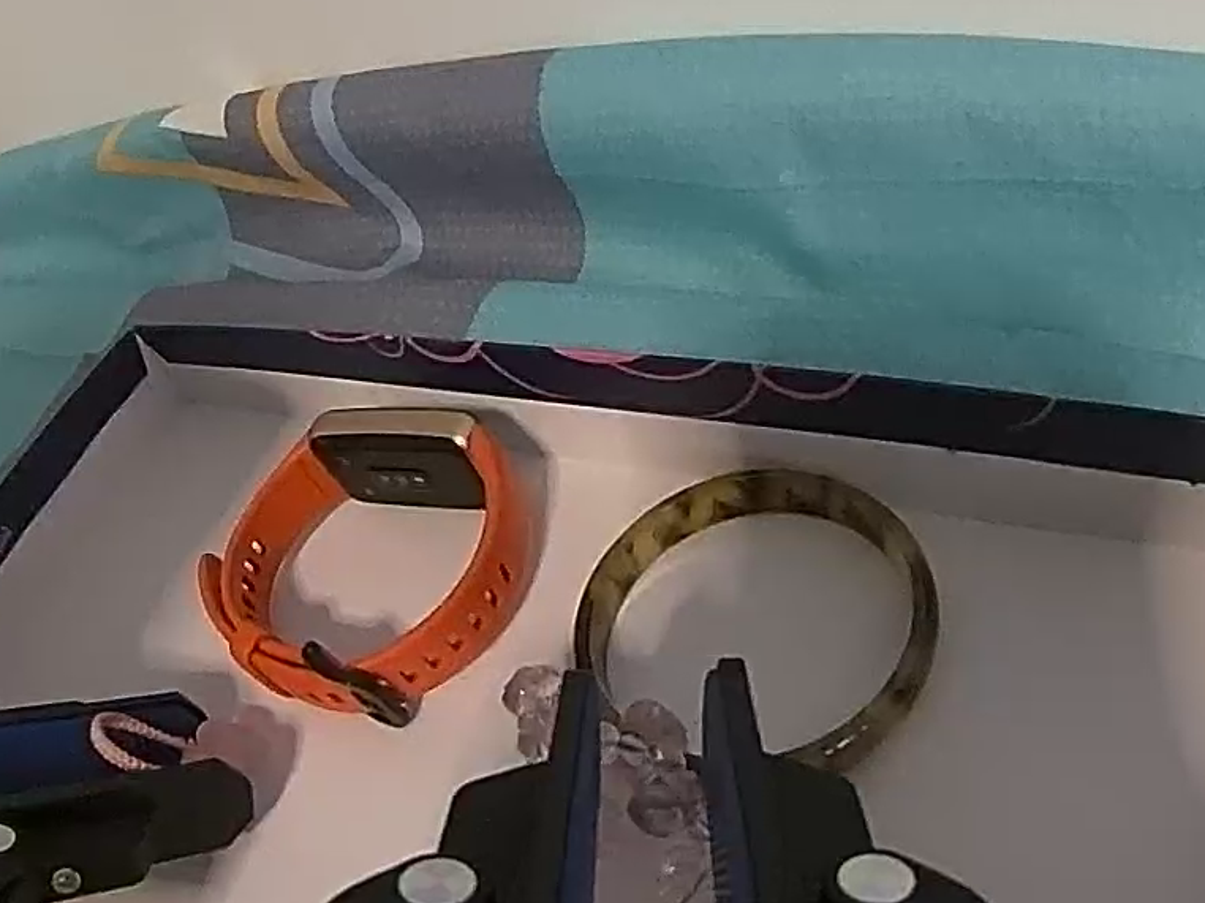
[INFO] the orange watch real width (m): 0.065
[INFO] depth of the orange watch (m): 0.197
